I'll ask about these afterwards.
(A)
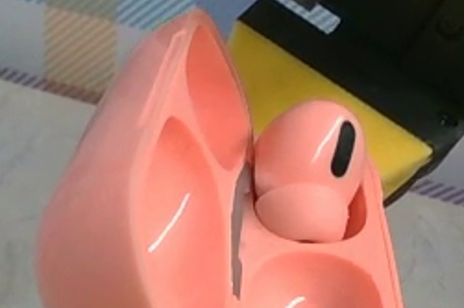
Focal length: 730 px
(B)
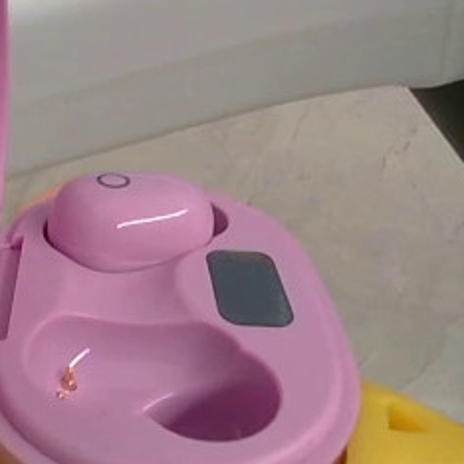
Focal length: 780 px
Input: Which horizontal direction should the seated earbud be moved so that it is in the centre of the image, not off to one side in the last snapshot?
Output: right
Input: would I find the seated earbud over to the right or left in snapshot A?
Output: right
